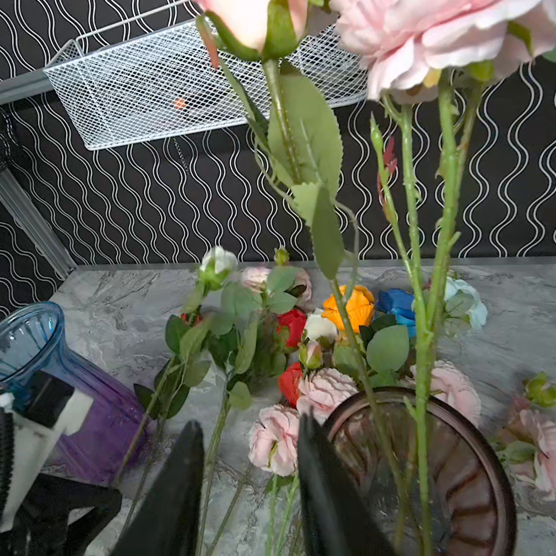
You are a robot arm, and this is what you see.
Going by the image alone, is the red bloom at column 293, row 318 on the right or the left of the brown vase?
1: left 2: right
1: left

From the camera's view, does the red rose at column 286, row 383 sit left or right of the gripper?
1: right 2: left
1: right

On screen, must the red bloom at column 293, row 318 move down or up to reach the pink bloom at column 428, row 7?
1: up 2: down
1: up

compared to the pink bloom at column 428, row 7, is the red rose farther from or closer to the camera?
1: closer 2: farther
2: farther

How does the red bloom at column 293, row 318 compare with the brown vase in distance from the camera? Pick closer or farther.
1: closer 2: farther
2: farther

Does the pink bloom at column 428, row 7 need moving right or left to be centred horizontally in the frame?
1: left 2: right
1: left

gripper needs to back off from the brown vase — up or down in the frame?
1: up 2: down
1: up

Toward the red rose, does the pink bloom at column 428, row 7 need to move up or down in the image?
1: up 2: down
2: down

